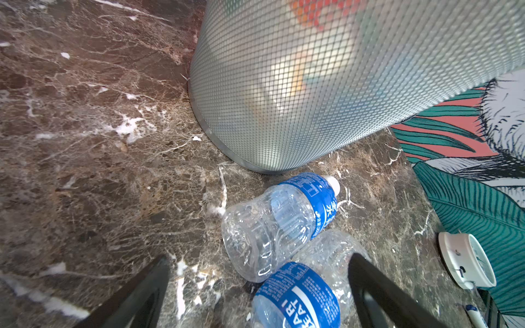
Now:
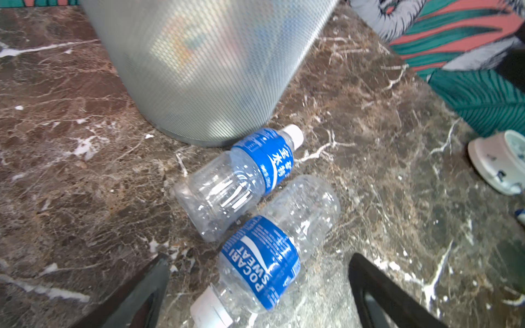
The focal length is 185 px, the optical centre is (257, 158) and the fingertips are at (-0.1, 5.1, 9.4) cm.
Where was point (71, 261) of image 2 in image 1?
[85, 264]
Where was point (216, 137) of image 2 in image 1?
[261, 164]
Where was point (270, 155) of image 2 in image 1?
[325, 205]
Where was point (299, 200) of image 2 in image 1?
[342, 259]
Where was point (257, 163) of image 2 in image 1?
[314, 210]
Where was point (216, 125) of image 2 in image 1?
[266, 153]
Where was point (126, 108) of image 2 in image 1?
[179, 101]
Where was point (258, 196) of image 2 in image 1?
[304, 242]
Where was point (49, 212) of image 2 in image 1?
[72, 193]
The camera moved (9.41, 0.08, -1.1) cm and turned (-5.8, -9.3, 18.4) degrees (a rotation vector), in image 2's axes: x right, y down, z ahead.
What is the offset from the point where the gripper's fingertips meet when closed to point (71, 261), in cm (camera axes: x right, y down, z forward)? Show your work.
In image 1: (85, 264)
Lens distortion: small
Corrected for the turn = (85, 264) rotated by (5.8, 9.3, -18.4) degrees = (172, 267)
Disparity in x = 172 − 71 = 101 px
Pixels from centre = 172 − 257 = -85 px
Depth = (focal length × move right − pixels from centre × move ahead) / disparity = (185 × 9.41 − (-85) × (-1.1)) / 101 = (1740.85 − 93.5) / 101 = 1647.35 / 101 = 16.3 cm
Right of the camera ≈ -16.5 cm
Down from the camera ≈ 8.6 cm
Offset = (right, down, depth) − fingertips = (-16.5, 8.6, 16.3) − (-0.1, 5.1, 9.4) = (-16.4, 3.5, 6.9) cm
Between the fingers? no
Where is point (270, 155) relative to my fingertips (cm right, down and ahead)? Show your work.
In image 1: (325, 205)
Lens distortion: small
Corrected for the turn = (325, 205) rotated by (5.8, 9.3, -18.4) degrees = (369, 159)
Disparity in x = 369 − 270 = 99 px
Pixels from centre = 369 − 257 = 112 px
Depth = (focal length × move right − pixels from centre × move ahead) / disparity = (185 × 9.41 − 112 × (-1.1)) / 99 = (1740.85 − (-123.2)) / 99 = 1864.05 / 99 = 18.8 cm
Right of the camera = (x − centre x) × depth / focal length = (270 − 257) × 18.8 / 185 = 1.3 cm
Down from the camera = (y − centre y) × depth / focal length = (155 − 158) × 18.8 / 185 = -0.3 cm
Offset = (right, down, depth) − fingertips = (1.3, -0.3, 18.8) − (-0.1, 5.1, 9.4) = (1.4, -5.4, 9.4) cm
Between the fingers? no
